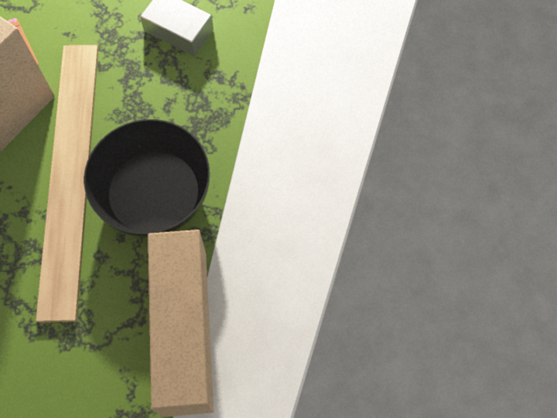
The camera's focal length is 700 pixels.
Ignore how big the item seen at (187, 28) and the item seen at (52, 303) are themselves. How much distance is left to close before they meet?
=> 1.6 in
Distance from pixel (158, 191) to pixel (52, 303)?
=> 4.4 in
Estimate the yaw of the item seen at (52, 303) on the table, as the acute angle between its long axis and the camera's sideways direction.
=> 89°
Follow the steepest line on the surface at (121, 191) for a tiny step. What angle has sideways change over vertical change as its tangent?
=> 90°
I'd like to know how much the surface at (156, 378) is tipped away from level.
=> 0°
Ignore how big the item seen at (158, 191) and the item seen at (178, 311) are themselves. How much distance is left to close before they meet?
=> 0.2 in
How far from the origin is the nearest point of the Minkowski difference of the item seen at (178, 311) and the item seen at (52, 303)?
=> 2.3 in
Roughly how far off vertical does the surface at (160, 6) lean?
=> 90°
